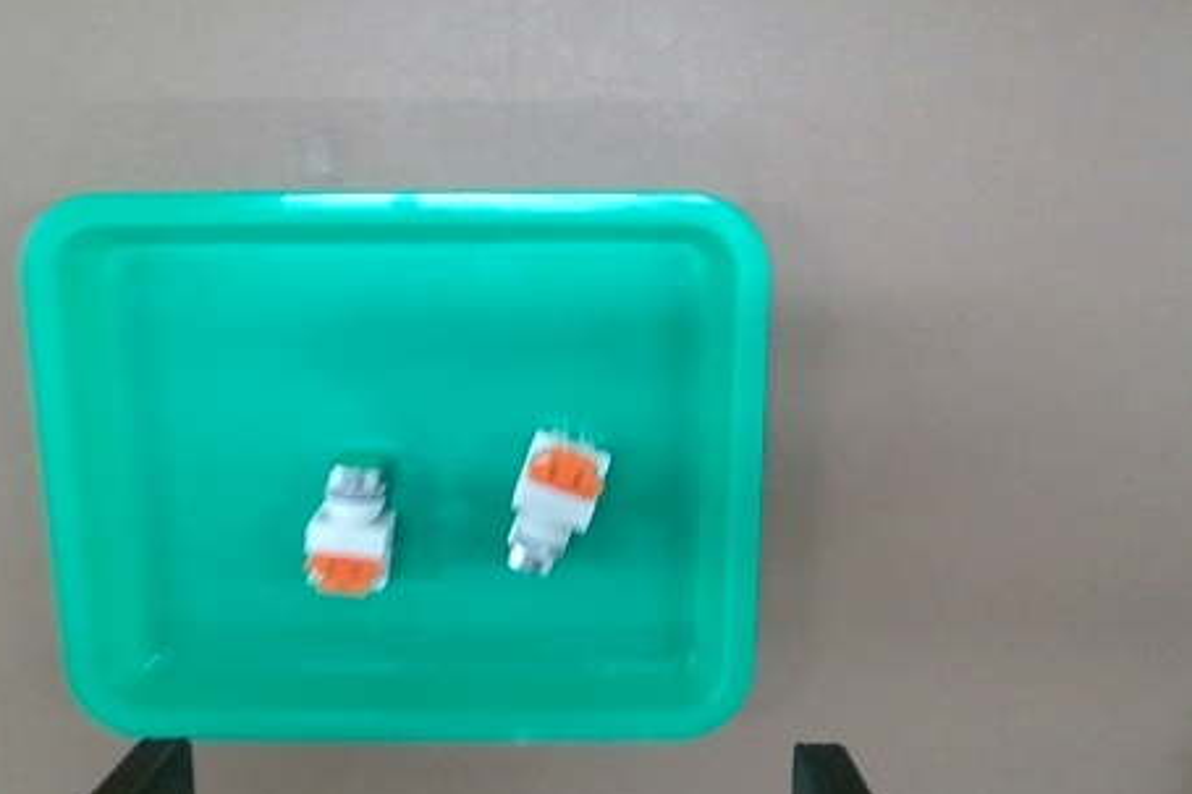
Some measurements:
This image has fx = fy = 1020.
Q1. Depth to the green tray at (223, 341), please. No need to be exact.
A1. About 481 mm.

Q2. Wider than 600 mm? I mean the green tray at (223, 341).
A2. No.

